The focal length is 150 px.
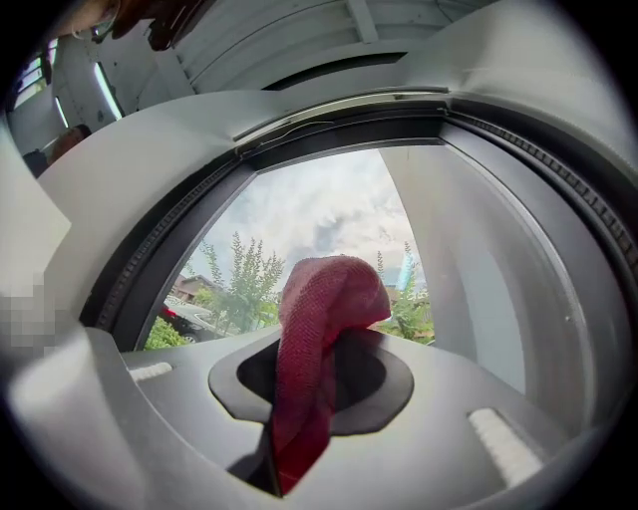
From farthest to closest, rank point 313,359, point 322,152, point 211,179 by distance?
point 322,152
point 211,179
point 313,359

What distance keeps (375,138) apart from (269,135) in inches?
13.36

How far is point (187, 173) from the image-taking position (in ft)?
1.04

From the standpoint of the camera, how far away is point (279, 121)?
1.301 ft

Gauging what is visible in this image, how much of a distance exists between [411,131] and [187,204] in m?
0.64

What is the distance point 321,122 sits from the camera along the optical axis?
1.137 feet

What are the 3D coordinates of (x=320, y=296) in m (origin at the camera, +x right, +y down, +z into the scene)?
(0.001, 0.020, 0.066)

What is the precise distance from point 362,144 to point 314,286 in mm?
517

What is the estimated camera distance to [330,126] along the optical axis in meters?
0.35

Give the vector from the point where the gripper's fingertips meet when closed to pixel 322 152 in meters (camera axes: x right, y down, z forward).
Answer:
(0.019, -0.392, 0.349)

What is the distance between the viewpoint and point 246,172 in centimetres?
48.2

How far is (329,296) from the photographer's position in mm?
67

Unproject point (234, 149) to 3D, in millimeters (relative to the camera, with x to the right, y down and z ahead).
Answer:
(-316, -387, 458)

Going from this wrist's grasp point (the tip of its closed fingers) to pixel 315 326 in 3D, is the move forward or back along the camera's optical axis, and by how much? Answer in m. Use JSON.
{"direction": "back", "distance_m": 0.042}

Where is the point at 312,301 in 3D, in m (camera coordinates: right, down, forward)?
(-0.003, 0.022, 0.066)

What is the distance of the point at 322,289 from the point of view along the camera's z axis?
6.7 cm

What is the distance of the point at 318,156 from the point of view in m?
0.48

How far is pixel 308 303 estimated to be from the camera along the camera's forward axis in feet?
0.21

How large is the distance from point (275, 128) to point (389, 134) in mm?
363

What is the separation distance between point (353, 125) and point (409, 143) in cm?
19.6

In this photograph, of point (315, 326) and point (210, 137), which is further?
point (210, 137)

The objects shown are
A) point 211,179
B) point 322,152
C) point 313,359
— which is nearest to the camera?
point 313,359

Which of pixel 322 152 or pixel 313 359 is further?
pixel 322 152

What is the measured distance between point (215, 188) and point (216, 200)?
0.04m

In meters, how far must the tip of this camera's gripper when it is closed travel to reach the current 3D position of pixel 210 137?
0.62
